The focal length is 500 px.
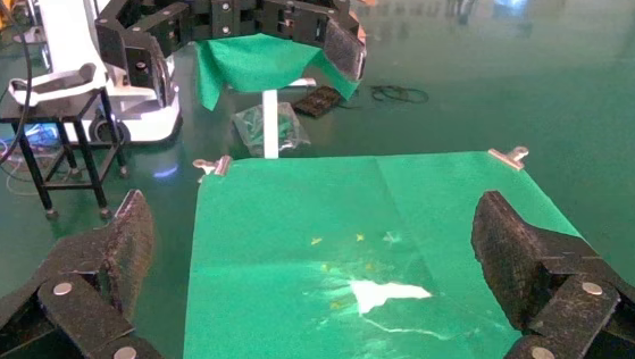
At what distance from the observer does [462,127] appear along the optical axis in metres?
2.38

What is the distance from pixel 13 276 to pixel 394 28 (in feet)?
9.08

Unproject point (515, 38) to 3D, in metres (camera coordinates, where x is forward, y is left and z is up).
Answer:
(3.312, -1.277, 0.922)

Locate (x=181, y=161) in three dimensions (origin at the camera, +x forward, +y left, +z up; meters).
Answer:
(2.085, 0.587, 0.076)

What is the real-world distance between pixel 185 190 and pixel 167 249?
332mm

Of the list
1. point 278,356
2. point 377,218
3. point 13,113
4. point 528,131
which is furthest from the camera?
point 528,131

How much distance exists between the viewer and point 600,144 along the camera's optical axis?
2277 millimetres

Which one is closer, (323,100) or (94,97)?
(94,97)

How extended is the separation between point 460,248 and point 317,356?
291 mm

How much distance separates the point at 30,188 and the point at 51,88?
516 millimetres

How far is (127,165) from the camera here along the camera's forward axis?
2.05 m

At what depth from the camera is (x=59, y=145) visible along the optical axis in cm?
195.5

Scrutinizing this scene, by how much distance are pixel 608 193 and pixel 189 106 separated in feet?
6.18

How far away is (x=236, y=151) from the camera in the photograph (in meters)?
2.17

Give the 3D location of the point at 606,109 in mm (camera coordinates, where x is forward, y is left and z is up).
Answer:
(2554, -1421, 347)

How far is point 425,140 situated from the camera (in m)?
2.29

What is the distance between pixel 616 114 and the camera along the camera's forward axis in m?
2.51

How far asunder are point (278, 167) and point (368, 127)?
147.4cm

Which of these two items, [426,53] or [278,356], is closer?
[278,356]

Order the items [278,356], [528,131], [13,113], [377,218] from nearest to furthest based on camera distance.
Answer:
[278,356] → [377,218] → [13,113] → [528,131]

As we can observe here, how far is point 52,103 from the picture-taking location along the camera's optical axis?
1552 mm

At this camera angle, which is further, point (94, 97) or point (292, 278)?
point (94, 97)

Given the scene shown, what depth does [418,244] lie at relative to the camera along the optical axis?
765 millimetres
